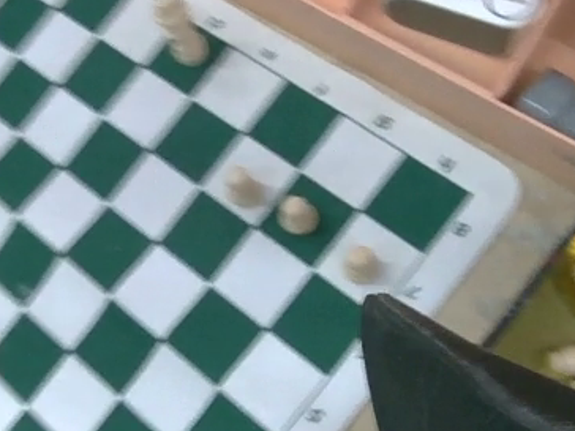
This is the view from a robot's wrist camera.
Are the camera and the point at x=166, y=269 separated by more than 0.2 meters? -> Yes
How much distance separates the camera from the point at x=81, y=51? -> 0.393 meters from the camera.
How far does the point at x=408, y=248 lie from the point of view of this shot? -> Around 0.339 meters.
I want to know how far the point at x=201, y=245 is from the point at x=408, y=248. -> Estimated: 0.102 meters.
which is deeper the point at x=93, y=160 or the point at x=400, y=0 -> The point at x=93, y=160 is the farther one.
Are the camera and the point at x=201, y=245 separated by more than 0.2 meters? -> Yes
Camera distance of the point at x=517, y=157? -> Depth: 0.343 meters.
